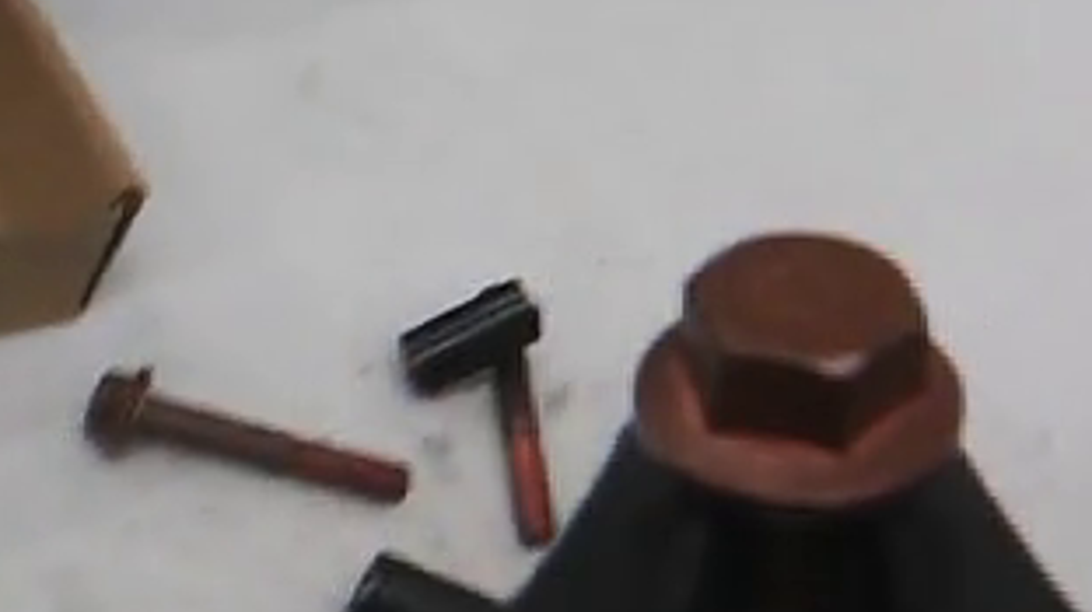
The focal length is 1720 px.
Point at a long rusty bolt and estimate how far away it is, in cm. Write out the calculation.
Pixel: (124, 414)
Opposite edges: (90, 405), (359, 451)
Apparent size = √((359 - 90)² + (451 - 405)²) = 273 px
Real size ≈ 6.5 cm
Distance = focal length × real size / apparent size = 1720 × 6.5 / 273 = 41.0 cm
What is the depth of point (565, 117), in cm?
57.0
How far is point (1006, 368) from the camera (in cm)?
57.4
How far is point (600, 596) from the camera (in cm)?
9.0
